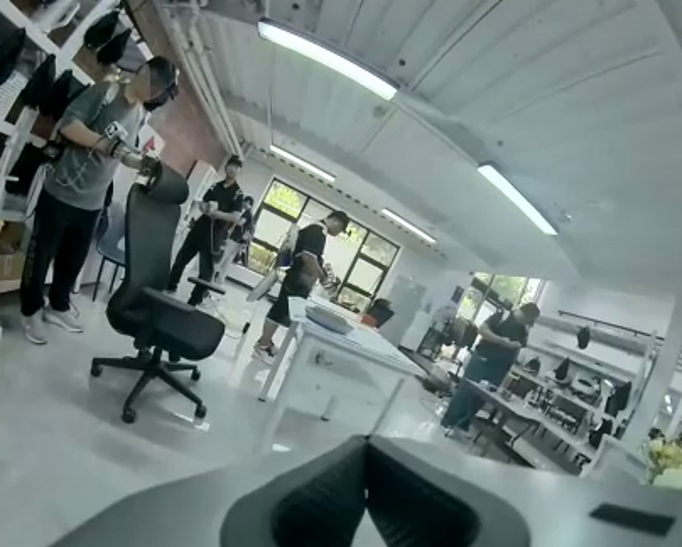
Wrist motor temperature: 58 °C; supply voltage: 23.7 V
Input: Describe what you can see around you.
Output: I see a bright indoor workspace with a pale floor, a white ceiling and long strip lights, all tilted in my view. Several people are standing around the room, near white tables, shelves and a black wheeled chair with a headrest. Windows at the back show greenery outside, and the dark jaws of a gripper are at the bottom of my view.
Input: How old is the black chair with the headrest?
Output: I can't tell the chair's age from a photo.
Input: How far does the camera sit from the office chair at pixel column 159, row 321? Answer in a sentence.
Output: The camera is 1.03 m from the office chair at pixel column 159, row 321.
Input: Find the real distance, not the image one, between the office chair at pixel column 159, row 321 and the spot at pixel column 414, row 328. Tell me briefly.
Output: 4.84 m or so.
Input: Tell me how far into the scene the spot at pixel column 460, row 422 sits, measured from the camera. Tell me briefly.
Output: 2.32 m from the camera.
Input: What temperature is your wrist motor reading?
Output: My wrist motor is reading 58 °C.
